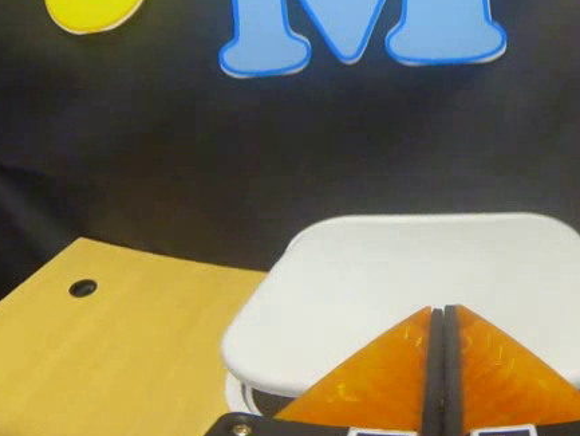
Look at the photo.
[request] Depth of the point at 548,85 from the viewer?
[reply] ~15.3 inches
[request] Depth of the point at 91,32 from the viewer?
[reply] ~21.5 inches
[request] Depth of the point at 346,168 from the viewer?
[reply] ~20.9 inches
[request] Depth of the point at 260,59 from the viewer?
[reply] ~18.9 inches
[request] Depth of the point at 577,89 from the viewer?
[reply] ~15.0 inches
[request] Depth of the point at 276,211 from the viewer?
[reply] ~23.9 inches
